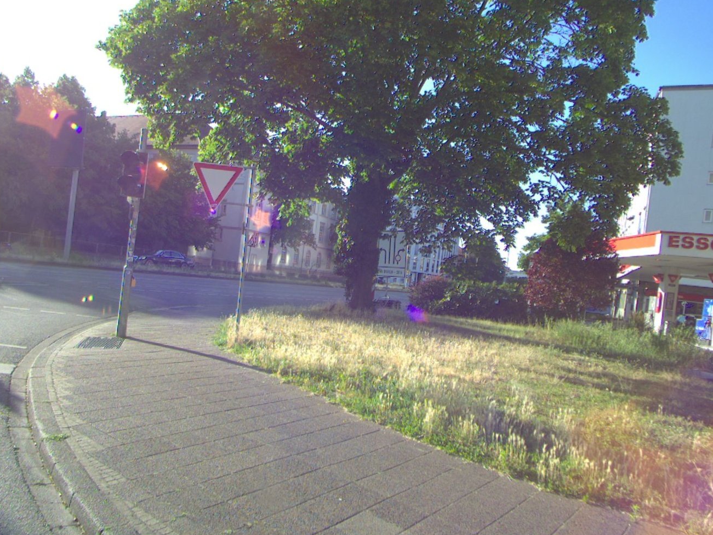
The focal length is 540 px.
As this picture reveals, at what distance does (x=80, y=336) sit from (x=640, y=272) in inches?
1393

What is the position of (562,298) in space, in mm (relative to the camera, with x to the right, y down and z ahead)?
(6240, 910, 17072)

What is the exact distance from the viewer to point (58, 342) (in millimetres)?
8111

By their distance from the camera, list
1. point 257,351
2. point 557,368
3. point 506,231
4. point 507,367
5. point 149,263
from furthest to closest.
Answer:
point 149,263 → point 506,231 → point 557,368 → point 507,367 → point 257,351

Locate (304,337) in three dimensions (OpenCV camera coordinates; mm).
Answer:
(-973, 1251, 9977)

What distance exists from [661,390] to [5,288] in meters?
15.6

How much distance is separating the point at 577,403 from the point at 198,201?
5004 centimetres

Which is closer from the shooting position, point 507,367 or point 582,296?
point 507,367

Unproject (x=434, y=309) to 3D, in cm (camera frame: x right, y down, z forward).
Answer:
(308, 163, 2201)

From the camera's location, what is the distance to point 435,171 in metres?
10.8

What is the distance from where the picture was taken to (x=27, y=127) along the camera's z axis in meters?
38.9

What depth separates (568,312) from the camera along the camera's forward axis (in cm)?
1763

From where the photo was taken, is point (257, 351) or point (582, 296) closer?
point (257, 351)

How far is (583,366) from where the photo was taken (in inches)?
407

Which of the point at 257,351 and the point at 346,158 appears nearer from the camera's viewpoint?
the point at 257,351

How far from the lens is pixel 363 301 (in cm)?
1704

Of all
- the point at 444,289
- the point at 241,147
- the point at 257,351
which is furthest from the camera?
the point at 444,289

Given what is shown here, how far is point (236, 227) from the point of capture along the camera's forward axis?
61.0 m

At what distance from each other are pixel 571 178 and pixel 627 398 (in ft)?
18.6

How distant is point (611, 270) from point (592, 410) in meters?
11.3

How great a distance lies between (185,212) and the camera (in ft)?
163

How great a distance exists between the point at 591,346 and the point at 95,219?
125 ft

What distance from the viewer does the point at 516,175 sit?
38.2ft
